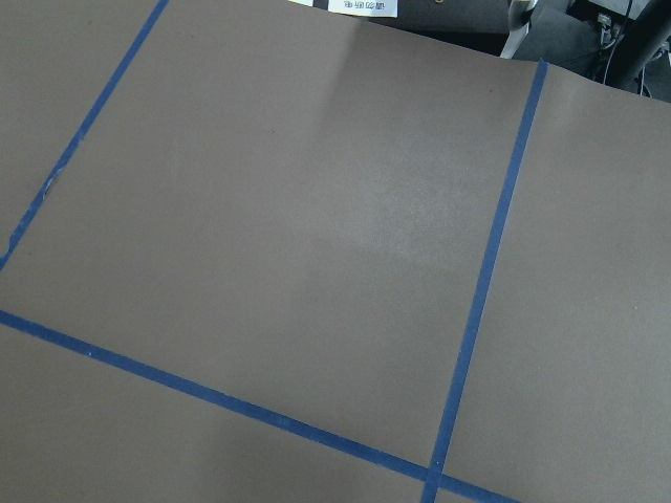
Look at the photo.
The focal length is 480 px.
Where along the depth axis is the point at (x=3, y=406), counting from the camera? Use a full sentence.
Measured from the camera, the point at (x=3, y=406) is 381 mm away.
What depth would a depth sensor at the camera report for the point at (x=358, y=37)? Use a full sentence.
From the viewpoint of this photo, the point at (x=358, y=37) is 504 mm away.
Calculate the distance from the point at (x=466, y=55) to the point at (x=3, y=406). Use a full sentence.
The estimated distance from the point at (x=3, y=406) to the point at (x=466, y=55) is 523 mm.
Estimate how far from the lens the point at (x=195, y=139) is. Use a full sentence.
From the lens, the point at (x=195, y=139) is about 463 mm away.
What's the z-distance of the point at (x=466, y=55) from the camera? Use a full sentence.
Relative to the camera, the point at (x=466, y=55) sits at a depth of 496 mm.
